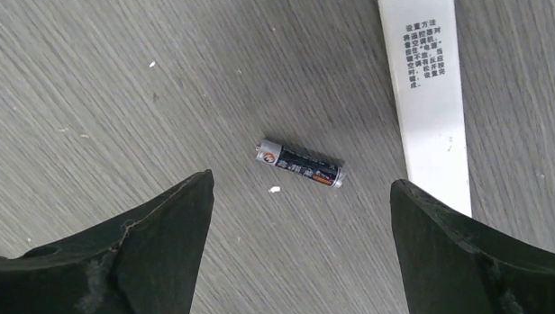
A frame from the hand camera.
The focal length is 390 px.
Kindly provide the distance between the surface at column 153, row 4 and the surface at column 300, row 131.
Around 8.1 cm, point to point.
Given the surface at column 387, row 192 and the surface at column 131, row 306, return the one farther from the camera.
The surface at column 387, row 192, it's more distant.
So how far away from us is the surface at column 153, row 4 in this picture?
About 15.5 cm from the camera.
